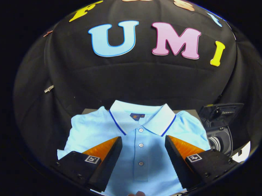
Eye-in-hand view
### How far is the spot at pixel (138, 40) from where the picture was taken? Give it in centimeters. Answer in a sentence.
The spot at pixel (138, 40) lies at roughly 45.2 cm from the camera.

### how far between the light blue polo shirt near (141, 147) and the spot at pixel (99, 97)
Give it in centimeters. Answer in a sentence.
Measured point to point, the light blue polo shirt near (141, 147) and the spot at pixel (99, 97) are 68.4 cm apart.

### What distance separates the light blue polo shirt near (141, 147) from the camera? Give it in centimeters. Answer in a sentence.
The z-distance from the camera to the light blue polo shirt near (141, 147) is 16.3 cm.

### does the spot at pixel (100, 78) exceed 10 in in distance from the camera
Yes

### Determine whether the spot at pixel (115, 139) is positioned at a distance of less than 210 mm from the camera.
Yes

